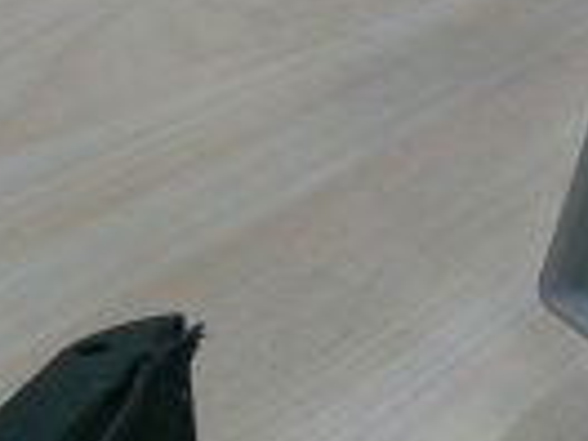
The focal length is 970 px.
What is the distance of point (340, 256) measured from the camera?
19.9 cm

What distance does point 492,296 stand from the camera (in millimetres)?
191

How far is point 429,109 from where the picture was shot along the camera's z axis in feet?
0.76

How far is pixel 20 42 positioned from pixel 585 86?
13.6 centimetres

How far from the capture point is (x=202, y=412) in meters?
0.17

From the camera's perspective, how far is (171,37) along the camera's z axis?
24.8 cm

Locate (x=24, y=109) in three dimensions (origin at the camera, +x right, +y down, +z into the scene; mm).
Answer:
(-57, -24, 229)

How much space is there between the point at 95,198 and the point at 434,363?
7.9 centimetres

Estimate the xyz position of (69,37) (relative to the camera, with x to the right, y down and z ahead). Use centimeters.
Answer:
(-5.1, -4.3, 24.7)

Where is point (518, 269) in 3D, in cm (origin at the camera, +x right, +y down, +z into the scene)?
(4.7, 1.0, 19.6)

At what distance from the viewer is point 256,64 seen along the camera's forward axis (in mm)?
242

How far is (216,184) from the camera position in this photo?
0.21 m

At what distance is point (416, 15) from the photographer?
258 millimetres

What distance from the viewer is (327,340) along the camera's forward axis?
0.18 m

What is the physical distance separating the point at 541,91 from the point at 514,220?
0.153 feet
